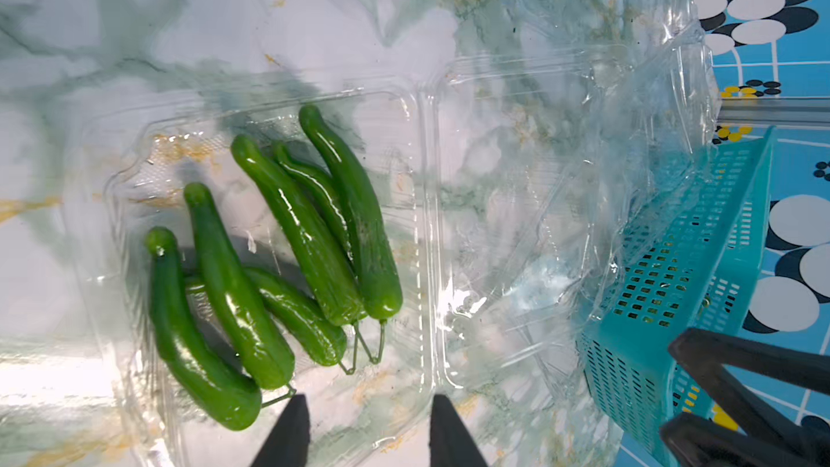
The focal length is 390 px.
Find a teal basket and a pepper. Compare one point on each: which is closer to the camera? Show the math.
Teal basket: at (685, 285), depth ≈ 37.4 cm
Pepper: at (236, 302), depth ≈ 16.9 cm
Depths: 16.9 < 37.4
Closer to the camera: pepper
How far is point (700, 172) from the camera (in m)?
0.47
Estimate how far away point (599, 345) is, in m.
0.41
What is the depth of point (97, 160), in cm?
15.2
